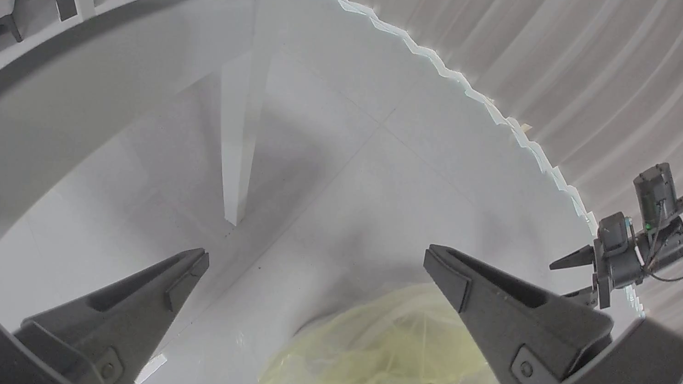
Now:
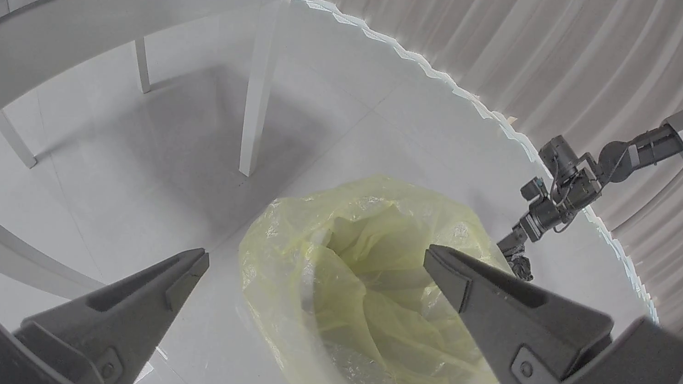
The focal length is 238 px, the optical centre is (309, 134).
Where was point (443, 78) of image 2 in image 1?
[457, 78]
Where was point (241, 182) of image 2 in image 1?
[227, 232]
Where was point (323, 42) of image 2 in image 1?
[326, 36]
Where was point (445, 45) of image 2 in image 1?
[461, 43]
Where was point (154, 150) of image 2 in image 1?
[127, 192]
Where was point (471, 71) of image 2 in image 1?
[488, 73]
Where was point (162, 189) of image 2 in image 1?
[138, 243]
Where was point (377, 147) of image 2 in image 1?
[386, 173]
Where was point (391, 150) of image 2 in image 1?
[401, 177]
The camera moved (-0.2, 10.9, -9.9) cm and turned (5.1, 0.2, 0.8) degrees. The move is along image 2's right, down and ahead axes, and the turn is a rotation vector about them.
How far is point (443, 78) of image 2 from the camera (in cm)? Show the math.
Same point in image 1: (457, 78)
Lens distortion: too large to triangulate
Depth ≈ 119.1 cm
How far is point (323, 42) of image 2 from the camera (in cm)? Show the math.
Same point in image 1: (326, 36)
Lens distortion: small
With the camera's turn undone = (326, 36) rotated by (-5.1, -0.2, -0.8) degrees = (323, 60)
Parallax in y = 60 − 42 = 18 px
Pixels from centre = 60 − 134 = -74 px
Depth = (focal length × move down − pixels from centre × move ahead) / parallax = (238 × 10.9 − (-74) × (-9.9)) / 18 = (2594.2 − 732.6) / 18 = 1861.6 / 18 = 103.4 cm
